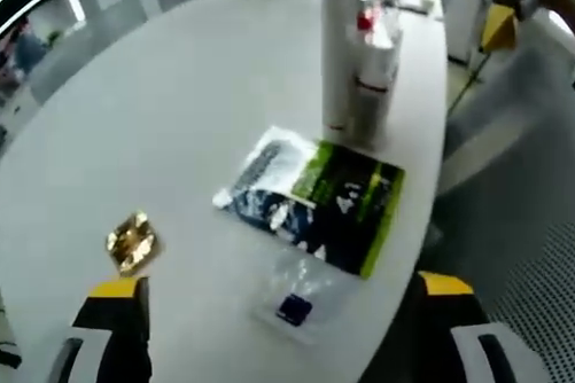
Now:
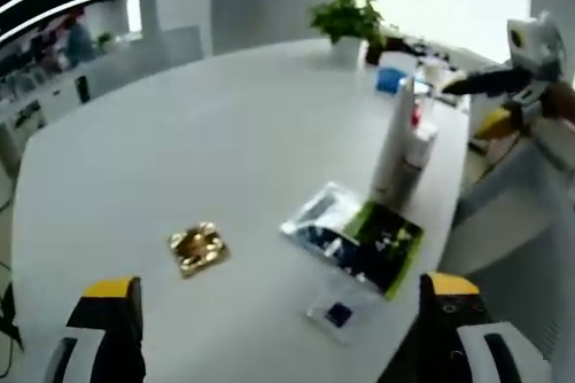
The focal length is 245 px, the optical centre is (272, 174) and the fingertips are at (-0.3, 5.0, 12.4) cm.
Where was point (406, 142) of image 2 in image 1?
[356, 54]
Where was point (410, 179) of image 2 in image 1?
[374, 106]
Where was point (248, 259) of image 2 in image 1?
[183, 249]
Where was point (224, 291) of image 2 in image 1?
[162, 293]
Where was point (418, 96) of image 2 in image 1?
out of view
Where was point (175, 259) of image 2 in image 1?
[114, 263]
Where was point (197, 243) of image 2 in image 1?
[130, 240]
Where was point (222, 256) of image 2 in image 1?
[155, 250]
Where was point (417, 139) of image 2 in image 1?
[371, 47]
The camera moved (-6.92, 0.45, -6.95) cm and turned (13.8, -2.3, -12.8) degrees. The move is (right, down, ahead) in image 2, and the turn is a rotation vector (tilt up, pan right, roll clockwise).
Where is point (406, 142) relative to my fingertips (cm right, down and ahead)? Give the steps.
Match in image 1: (356, 54)
Lens distortion: too large to triangulate
Depth ≈ 25.4 cm
Right of the camera ≈ 15.7 cm
Down from the camera ≈ -3.7 cm
Offset = (right, down, depth) − fingertips = (15.7, -3.7, 25.4) − (-0.3, 5.0, 12.4) = (16.0, -8.7, 13.0) cm
Is that point where the fingertips would close? no
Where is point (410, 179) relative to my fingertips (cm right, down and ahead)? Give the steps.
Match in image 1: (374, 106)
Lens distortion: too large to triangulate
Depth ≈ 27.3 cm
Right of the camera ≈ 17.3 cm
Down from the camera ≈ 0.6 cm
Offset = (right, down, depth) − fingertips = (17.3, 0.6, 27.3) − (-0.3, 5.0, 12.4) = (17.6, -4.4, 14.9) cm
Is that point where the fingertips would close? no
